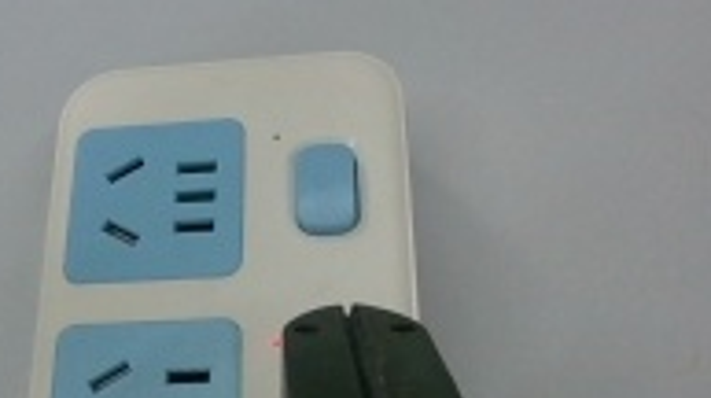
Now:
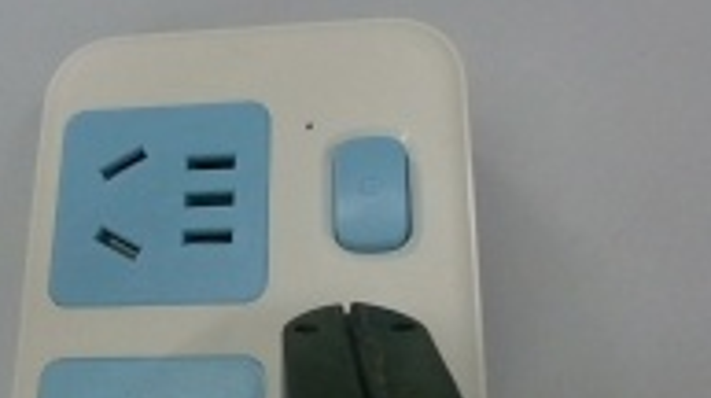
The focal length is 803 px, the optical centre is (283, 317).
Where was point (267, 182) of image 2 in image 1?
[242, 182]
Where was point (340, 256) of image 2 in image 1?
[302, 238]
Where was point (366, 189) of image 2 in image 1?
[321, 185]
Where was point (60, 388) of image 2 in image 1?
[73, 348]
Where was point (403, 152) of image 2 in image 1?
[352, 156]
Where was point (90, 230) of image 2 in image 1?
[98, 223]
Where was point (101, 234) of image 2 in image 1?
[107, 225]
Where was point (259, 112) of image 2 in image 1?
[236, 127]
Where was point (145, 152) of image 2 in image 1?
[143, 161]
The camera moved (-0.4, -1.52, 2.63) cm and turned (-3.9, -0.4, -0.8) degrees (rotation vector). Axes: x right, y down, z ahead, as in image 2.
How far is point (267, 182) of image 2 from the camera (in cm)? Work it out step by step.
In image 1: (242, 182)
Lens distortion: small
Without the rotation = (242, 182) rotated by (3.9, 0.4, 0.8) degrees = (249, 125)
Parallax in y = 125 - 182 = -57 px
Pixels from centre = 125 - 317 = -192 px
Depth = (focal length * move down - pixels from centre * move ahead) / parallax = (803 * (-1.52) - (-192) * 2.63) / (-57) = (-1220.56 - (-504.96)) / (-57) = -715.6 / (-57) = 12.6 cm
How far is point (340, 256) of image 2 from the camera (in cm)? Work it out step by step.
In image 1: (302, 238)
Lens distortion: small
Without the rotation = (302, 238) rotated by (3.9, 0.4, 0.8) degrees = (309, 183)
Parallax in y = 183 - 256 = -73 px
Pixels from centre = 183 - 317 = -134 px
Depth = (focal length * move down - pixels from centre * move ahead) / parallax = (803 * (-1.52) - (-134) * 2.63) / (-73) = (-1220.56 - (-352.42)) / (-73) = -868.14 / (-73) = 11.9 cm
